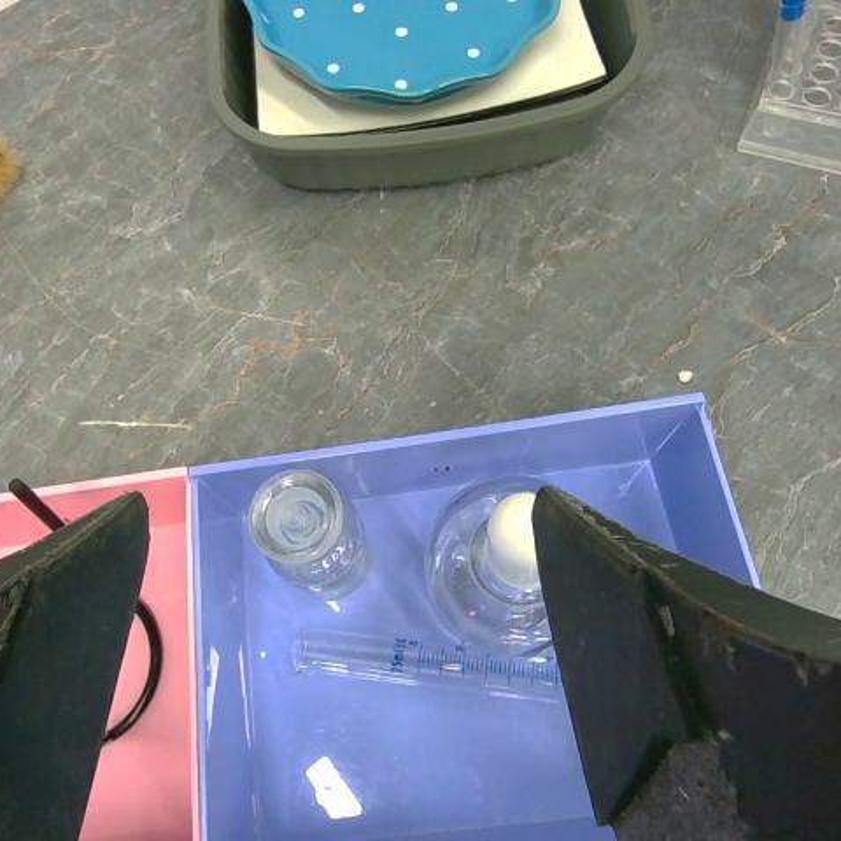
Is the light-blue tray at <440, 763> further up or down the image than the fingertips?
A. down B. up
A
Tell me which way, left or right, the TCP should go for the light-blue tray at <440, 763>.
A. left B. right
B
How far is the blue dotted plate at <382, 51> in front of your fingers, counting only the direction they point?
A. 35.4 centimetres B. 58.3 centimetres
A
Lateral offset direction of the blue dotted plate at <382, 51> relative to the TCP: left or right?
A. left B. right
B
